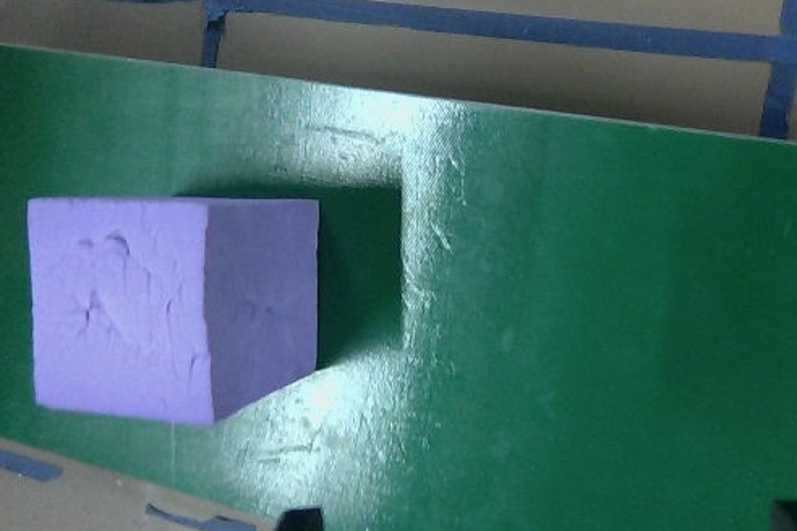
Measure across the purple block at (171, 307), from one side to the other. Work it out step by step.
True size ≈ 5.9 cm
Edge pixels: (170, 421), (173, 199)
Size in pixels = √((173 - 170)² + (421 - 199)²) = 222 px
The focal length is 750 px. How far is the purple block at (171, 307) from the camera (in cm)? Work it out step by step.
Depth = focal length · true size / size in pixels = 750 · 5.9 / 222 = 19.9 cm
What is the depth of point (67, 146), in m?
0.26
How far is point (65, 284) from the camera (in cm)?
20.7
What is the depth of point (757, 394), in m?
0.21
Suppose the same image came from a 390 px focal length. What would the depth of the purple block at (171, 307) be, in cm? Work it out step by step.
Depth = focal length · true size / size in pixels = 390 · 5.9 / 222 = 10.4 cm
